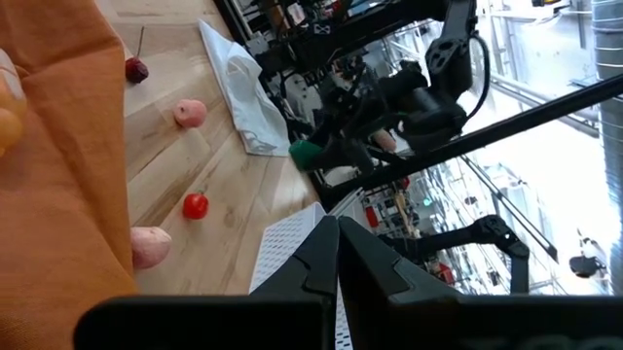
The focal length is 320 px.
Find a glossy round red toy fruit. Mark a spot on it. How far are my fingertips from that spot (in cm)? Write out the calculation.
Where the fingertips would meet: pixel (343, 232), depth ≈ 11.0 cm
Glossy round red toy fruit: pixel (196, 200), depth ≈ 30.4 cm
Forward = object depth - fingertip depth = 30.4 - 11.0 = 19.4 cm
Right of the fingertips ≈ -12.4 cm
Down from the fingertips ≈ 0.3 cm
Total distance = sqrt(forward^2 + right^2 + down^2) = sqrt(19.4^2 + (-12.4)^2 + 0.3^2) = 23.0 cm
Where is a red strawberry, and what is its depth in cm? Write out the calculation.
Location: (137, 73)
Edges: (137, 57), (137, 83)
Apparent size = 83 - 57 = 26 px
Physical size ≈ 2.3 cm
Distance = focal length * physical size / apparent size = 320 * 2.3 / 26 = 28.3 cm
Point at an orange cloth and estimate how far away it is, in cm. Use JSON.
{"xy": [65, 252], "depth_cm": 15.6}
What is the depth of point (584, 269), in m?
3.07
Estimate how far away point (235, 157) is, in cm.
45.0
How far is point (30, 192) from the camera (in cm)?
16.0
